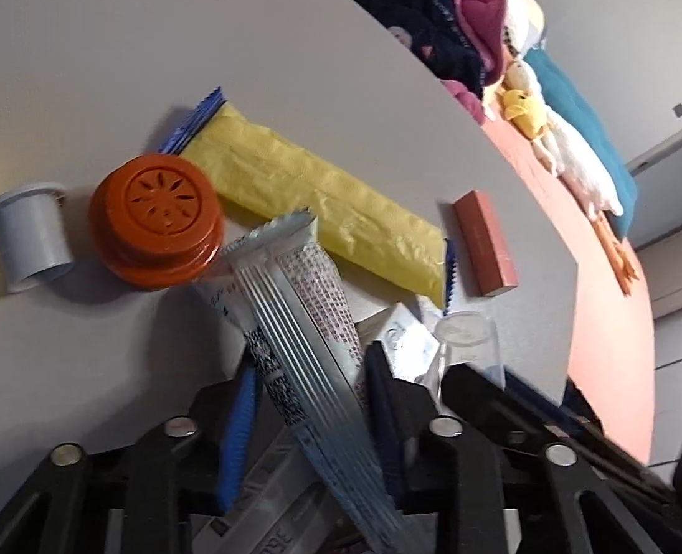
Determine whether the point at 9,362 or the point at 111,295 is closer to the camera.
point at 9,362
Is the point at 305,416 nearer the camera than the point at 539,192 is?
yes
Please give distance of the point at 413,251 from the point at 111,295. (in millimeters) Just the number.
126
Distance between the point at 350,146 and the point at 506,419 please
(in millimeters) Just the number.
162
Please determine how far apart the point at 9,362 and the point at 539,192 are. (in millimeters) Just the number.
1318
